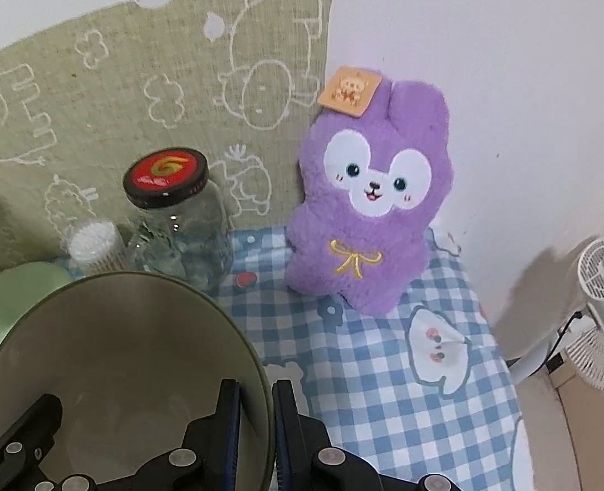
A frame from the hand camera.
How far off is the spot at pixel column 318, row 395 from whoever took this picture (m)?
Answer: 0.274
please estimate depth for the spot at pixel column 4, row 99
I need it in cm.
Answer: 21.7
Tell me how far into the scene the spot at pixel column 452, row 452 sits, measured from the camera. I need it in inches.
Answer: 9.5
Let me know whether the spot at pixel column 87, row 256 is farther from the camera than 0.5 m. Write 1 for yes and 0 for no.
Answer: 0
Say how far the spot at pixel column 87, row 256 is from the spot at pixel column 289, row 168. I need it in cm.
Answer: 22.5
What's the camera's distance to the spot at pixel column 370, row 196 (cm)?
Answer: 27.5
